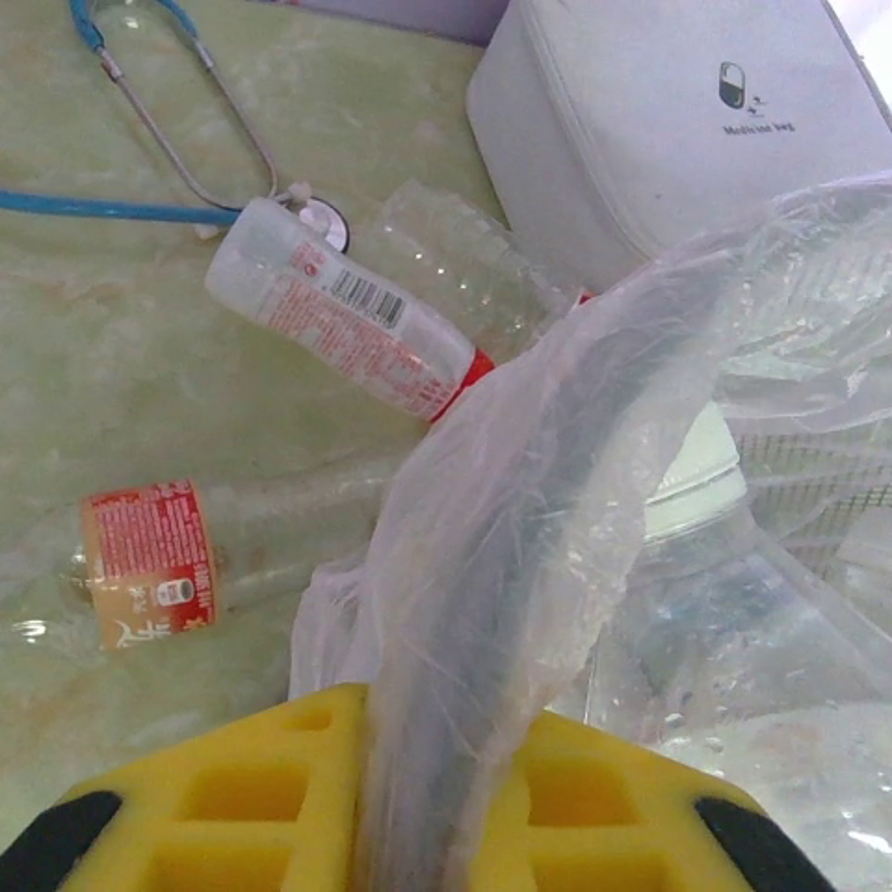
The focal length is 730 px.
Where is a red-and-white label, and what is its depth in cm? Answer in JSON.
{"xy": [147, 549], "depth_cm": 27.8}
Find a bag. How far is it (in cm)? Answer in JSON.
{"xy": [636, 121], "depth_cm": 39.8}
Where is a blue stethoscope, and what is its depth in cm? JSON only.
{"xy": [160, 212], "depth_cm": 37.5}
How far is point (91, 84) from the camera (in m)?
0.406
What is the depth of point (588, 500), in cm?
7.4
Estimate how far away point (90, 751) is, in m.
0.299
